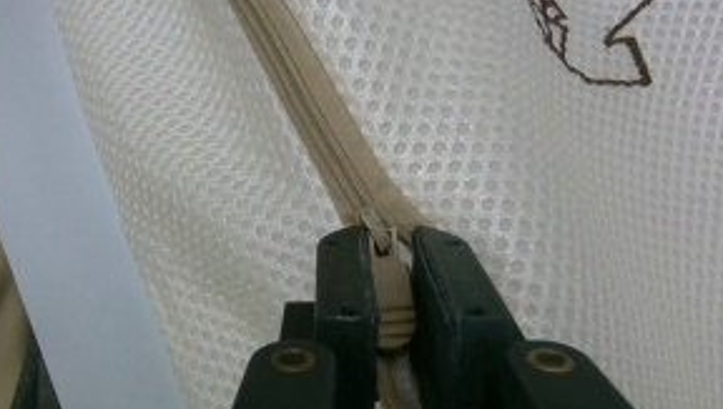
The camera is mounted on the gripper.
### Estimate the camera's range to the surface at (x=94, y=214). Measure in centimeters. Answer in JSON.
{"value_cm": 17.4}

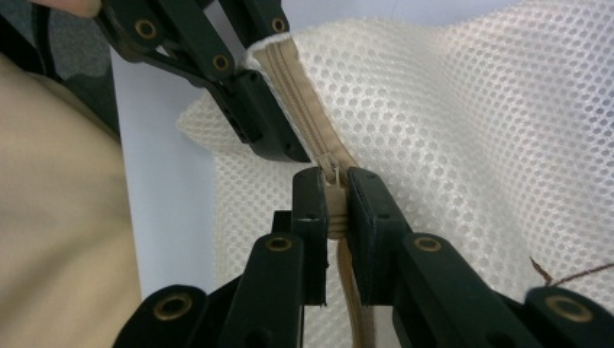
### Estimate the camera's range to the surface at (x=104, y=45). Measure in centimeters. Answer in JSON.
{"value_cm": 88.4}

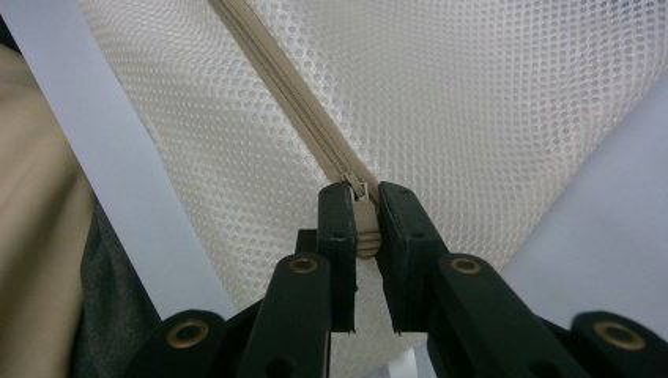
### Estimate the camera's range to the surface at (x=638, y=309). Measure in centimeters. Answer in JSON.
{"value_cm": 13.6}

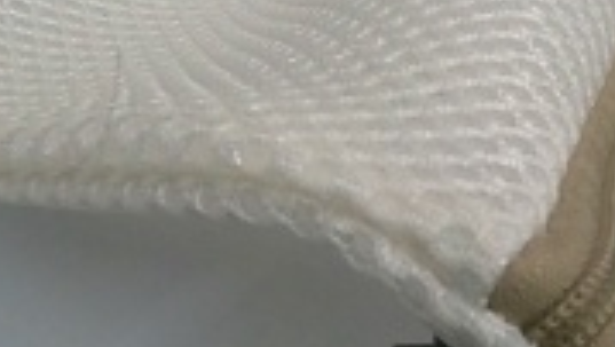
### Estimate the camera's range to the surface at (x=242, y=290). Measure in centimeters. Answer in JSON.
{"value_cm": 12.6}

